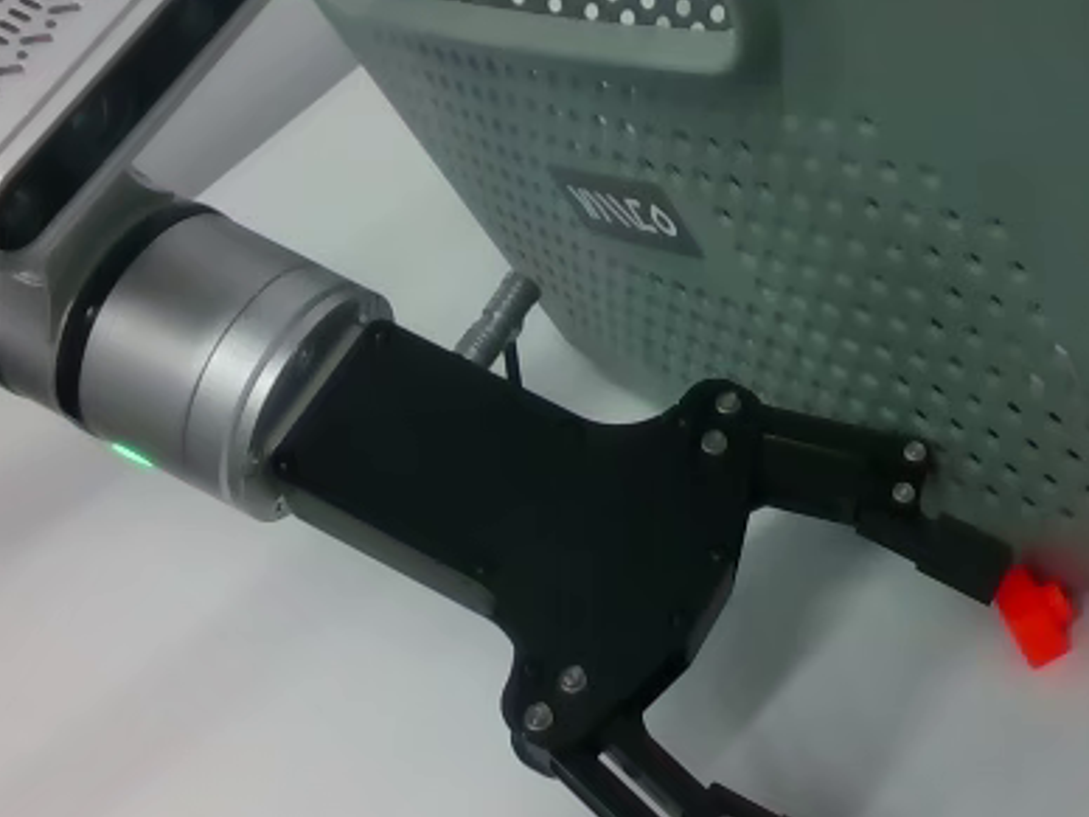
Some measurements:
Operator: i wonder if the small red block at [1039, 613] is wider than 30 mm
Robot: No
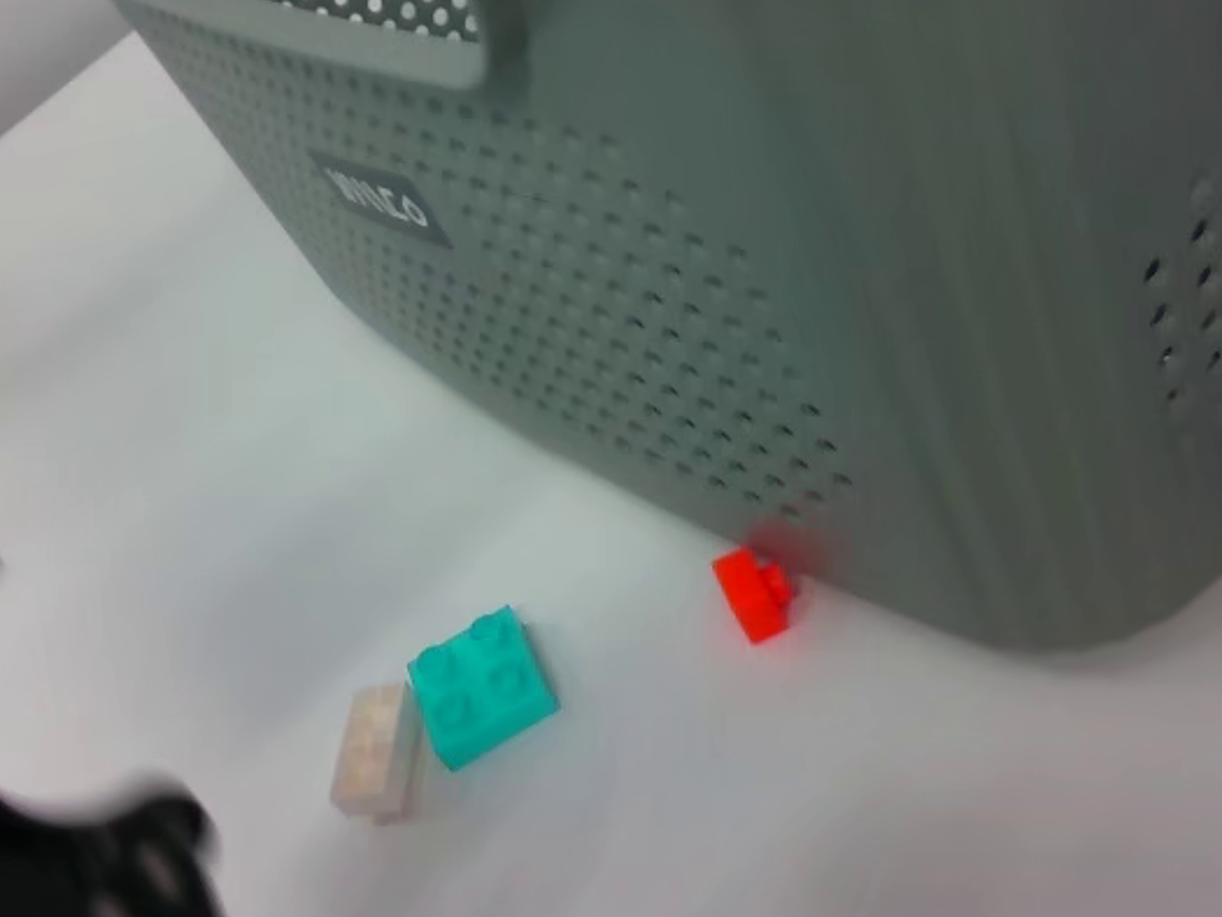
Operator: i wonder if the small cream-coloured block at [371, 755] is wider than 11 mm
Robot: Yes
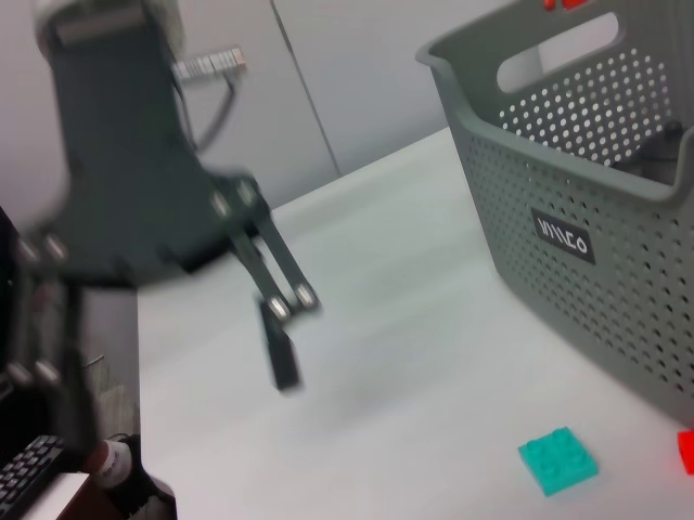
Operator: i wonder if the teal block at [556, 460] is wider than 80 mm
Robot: No
